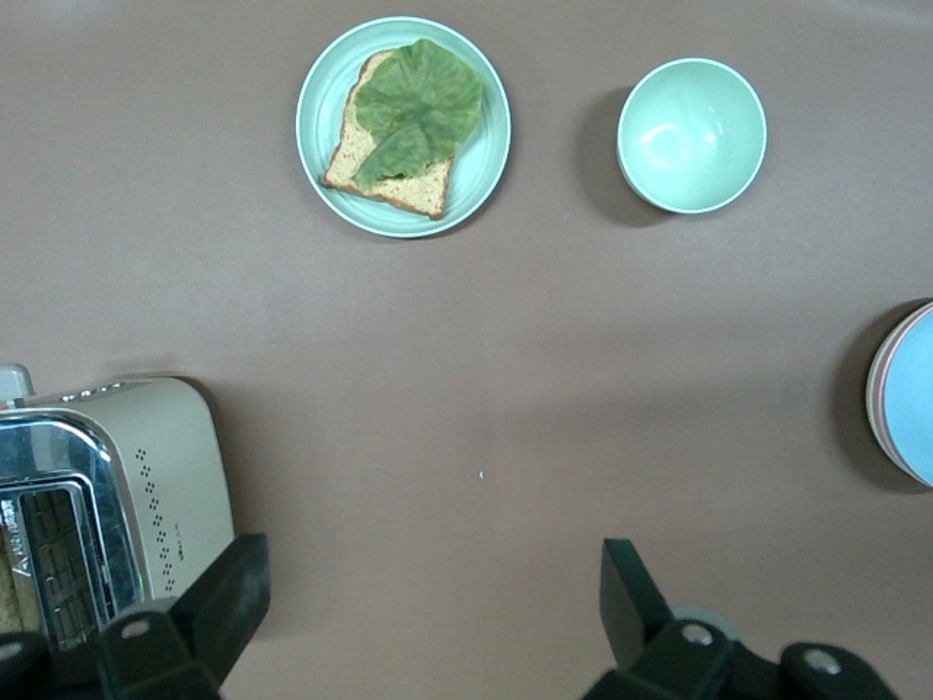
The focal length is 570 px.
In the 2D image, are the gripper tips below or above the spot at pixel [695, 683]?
The gripper tips appear above the spot at pixel [695, 683] in the 2D image.
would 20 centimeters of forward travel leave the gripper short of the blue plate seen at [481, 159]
Yes
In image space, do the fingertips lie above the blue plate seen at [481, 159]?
No.
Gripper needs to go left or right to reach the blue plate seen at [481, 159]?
Going by the photo, right.
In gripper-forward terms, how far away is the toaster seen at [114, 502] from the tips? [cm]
Approximately 22.7 centimeters.
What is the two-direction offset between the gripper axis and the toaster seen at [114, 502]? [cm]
To line the gripper up with the toaster seen at [114, 502] in its own frame, it should move 24.3 centimeters left and 6.1 centimeters down.
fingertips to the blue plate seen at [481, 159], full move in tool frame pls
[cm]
Move the gripper 2.0 centimeters right, 21.6 centimeters up and 39.4 centimeters forward.
